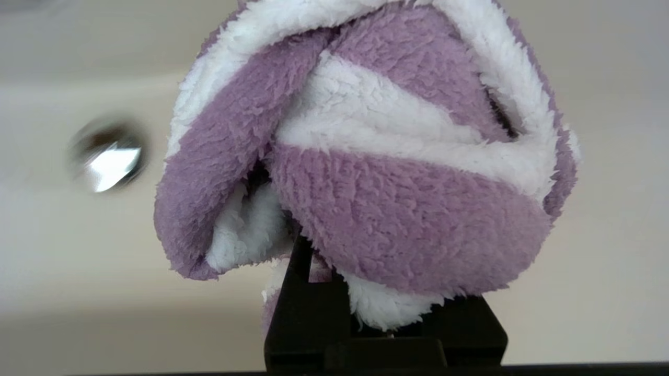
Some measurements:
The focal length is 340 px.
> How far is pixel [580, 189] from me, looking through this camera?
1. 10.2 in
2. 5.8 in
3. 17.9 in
1.
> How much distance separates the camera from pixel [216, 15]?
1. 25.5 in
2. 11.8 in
2.
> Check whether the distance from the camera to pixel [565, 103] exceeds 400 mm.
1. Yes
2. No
2.
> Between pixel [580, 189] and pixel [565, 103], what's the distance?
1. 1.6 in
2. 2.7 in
2.
